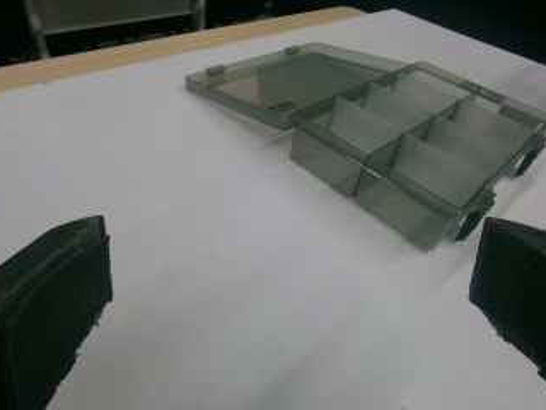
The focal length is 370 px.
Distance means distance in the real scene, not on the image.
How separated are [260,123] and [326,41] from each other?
9.52 inches

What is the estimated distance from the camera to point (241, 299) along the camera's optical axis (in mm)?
205

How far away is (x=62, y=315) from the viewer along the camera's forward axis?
0.065m

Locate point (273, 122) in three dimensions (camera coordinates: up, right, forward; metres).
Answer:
(0.065, 0.000, 0.290)

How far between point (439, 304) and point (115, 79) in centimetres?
33.9

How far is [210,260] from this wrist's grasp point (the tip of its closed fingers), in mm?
117

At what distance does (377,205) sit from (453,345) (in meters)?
0.097

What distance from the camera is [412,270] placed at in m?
0.236

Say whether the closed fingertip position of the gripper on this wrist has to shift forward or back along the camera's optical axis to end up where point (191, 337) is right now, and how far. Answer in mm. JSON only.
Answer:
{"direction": "forward", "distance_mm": 72}

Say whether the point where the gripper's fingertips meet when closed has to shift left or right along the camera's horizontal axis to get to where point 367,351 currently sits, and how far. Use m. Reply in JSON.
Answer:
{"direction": "right", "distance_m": 0.044}

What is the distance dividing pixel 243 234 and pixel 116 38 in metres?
1.961

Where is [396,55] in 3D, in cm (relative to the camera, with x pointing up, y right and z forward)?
(19.9, 16.4, 49.8)

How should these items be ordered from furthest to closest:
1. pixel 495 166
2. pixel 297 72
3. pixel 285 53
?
pixel 285 53 > pixel 297 72 > pixel 495 166

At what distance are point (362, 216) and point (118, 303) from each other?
0.551ft

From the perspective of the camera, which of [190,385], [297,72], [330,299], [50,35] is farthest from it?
[50,35]

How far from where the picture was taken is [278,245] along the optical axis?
0.774ft

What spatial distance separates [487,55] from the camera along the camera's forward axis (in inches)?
21.43

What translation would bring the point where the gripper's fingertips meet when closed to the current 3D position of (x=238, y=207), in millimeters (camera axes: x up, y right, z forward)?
(6, -29, 141)

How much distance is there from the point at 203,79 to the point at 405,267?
0.261 meters

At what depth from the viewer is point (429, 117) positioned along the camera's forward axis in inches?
11.91

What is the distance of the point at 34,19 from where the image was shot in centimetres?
131.2

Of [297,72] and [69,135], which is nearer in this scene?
[69,135]

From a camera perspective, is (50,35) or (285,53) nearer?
(285,53)

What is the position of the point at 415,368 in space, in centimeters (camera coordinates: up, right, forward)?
(-8.3, 7.3, 19.2)

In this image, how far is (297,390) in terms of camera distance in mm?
175

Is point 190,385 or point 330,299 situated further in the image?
point 330,299

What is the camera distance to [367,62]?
16.83 inches
